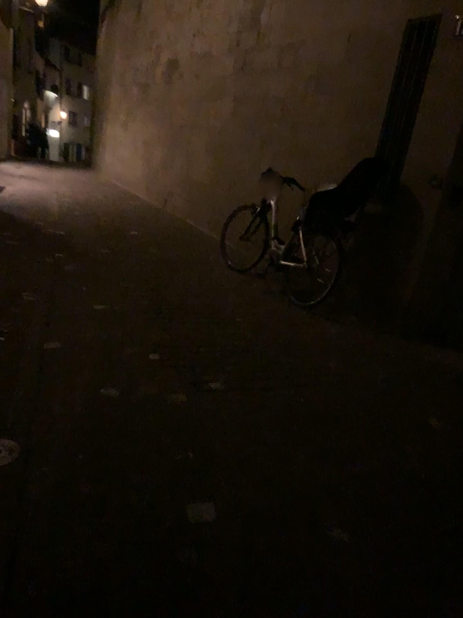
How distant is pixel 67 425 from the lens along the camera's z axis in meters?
2.38

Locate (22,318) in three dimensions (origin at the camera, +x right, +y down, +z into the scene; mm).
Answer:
(-1426, 112, 3504)

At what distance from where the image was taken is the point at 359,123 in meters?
4.55

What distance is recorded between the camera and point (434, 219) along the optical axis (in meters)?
3.78

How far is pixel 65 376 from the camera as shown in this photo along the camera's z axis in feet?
9.22

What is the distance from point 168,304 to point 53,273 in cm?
119

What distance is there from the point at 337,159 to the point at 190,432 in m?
3.27

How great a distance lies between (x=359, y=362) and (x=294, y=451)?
1.24m

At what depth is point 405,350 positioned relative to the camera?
375cm

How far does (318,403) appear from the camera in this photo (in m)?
2.84

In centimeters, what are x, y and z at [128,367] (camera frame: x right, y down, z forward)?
(-60, 38, 302)

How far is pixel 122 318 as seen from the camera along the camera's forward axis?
372 centimetres

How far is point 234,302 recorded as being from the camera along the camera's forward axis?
4340 mm

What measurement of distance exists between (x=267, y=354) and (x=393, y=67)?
2662 mm

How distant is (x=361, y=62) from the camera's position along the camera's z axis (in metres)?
4.42

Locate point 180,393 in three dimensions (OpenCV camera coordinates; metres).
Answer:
(-0.27, 0.50, 2.80)
